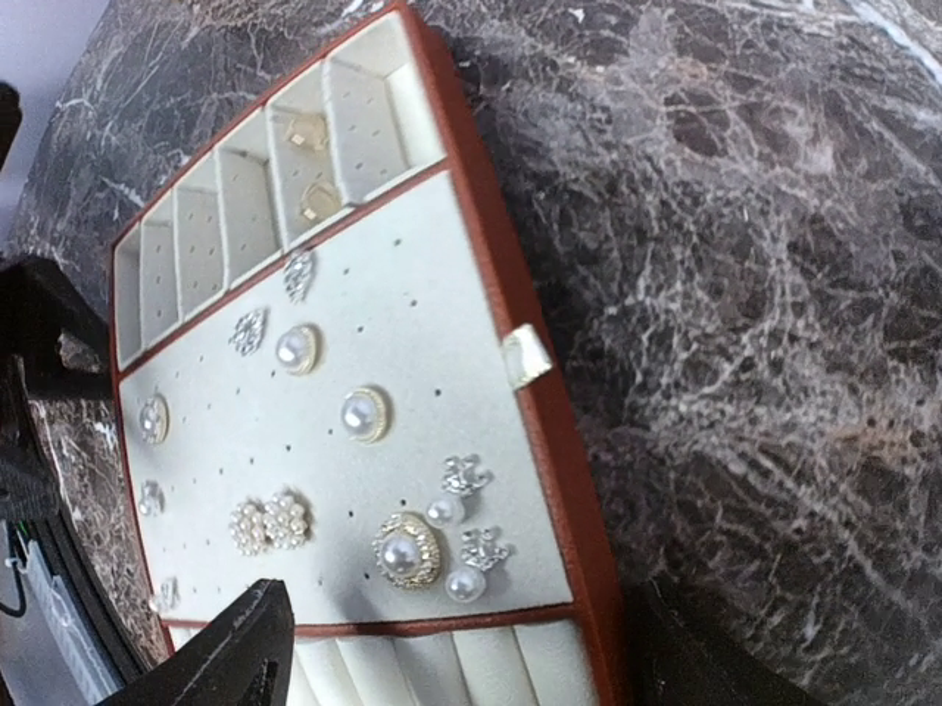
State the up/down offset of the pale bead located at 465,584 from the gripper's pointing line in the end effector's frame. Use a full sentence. The vertical component of the pale bead located at 465,584's offset from the gripper axis, in the wrist image, is 1 centimeter up.
